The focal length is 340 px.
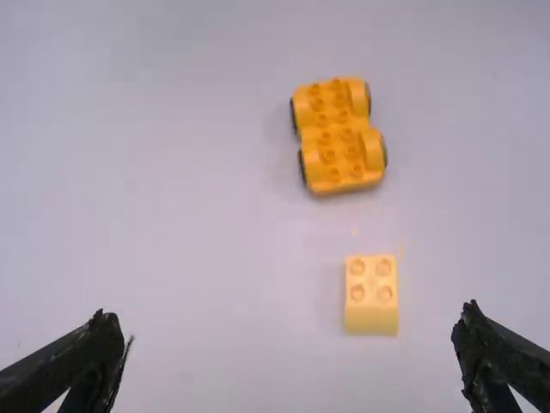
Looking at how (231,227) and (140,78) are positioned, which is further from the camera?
(140,78)

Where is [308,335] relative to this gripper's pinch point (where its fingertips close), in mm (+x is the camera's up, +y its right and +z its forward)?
(-49, 17, 126)

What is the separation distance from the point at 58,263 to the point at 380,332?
253mm

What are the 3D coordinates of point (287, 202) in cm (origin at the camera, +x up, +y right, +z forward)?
(0.5, 0.4, 25.8)

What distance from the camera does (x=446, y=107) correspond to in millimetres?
267

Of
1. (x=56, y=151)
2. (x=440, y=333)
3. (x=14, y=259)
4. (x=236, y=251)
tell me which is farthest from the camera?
(x=56, y=151)

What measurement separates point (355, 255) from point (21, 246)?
27.7 cm

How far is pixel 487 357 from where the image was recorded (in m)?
0.080

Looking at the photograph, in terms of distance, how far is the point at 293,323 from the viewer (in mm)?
225

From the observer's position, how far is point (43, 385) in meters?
0.065

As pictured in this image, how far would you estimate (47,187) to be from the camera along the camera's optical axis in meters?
0.301

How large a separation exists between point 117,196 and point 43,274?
84 millimetres

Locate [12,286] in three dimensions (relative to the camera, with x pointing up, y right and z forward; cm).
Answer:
(-6.2, -21.9, 27.0)

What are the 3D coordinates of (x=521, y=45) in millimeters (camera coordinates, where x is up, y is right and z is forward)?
(137, 199, 278)

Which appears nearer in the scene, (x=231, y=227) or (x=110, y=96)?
(x=231, y=227)

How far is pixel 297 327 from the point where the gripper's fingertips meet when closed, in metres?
0.137

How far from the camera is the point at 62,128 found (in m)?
0.325

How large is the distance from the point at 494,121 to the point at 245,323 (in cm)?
24.0

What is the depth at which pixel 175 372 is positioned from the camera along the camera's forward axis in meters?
0.225

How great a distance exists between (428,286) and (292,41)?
24.8cm

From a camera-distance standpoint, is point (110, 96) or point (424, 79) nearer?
point (424, 79)

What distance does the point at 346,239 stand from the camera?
0.789 feet

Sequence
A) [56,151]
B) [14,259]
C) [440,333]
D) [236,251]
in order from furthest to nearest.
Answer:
[56,151] > [14,259] > [236,251] > [440,333]

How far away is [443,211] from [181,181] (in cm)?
20.4

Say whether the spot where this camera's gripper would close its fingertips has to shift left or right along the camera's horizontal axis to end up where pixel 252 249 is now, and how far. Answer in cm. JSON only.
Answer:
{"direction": "left", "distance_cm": 2.3}

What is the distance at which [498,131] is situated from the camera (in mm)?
253

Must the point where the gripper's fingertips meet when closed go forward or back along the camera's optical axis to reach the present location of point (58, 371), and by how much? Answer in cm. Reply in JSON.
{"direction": "back", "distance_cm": 2.6}
